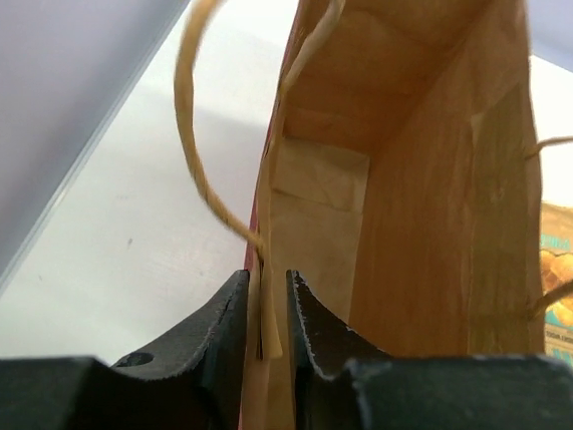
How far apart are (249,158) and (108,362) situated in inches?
9.60

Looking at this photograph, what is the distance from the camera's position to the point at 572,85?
0.548 meters

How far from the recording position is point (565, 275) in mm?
421

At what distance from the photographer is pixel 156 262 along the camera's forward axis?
0.388 metres

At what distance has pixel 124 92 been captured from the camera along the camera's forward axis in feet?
1.433

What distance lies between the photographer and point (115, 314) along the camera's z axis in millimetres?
369

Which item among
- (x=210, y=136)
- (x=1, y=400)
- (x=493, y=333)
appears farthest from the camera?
(x=210, y=136)

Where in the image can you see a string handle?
(188, 116)

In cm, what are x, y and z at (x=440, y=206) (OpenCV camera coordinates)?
(10.0, -0.5, 25.3)

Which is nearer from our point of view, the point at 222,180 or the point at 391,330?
the point at 391,330

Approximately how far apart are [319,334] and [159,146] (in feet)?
1.252

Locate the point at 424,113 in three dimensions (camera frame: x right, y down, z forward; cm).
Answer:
(10.9, -8.0, 30.4)

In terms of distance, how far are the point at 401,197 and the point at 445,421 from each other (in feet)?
1.001

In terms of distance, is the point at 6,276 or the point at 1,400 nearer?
the point at 1,400

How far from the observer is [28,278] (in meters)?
0.367

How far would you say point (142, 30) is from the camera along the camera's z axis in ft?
1.486

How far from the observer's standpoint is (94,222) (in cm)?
39.1

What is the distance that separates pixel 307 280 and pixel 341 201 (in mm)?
95
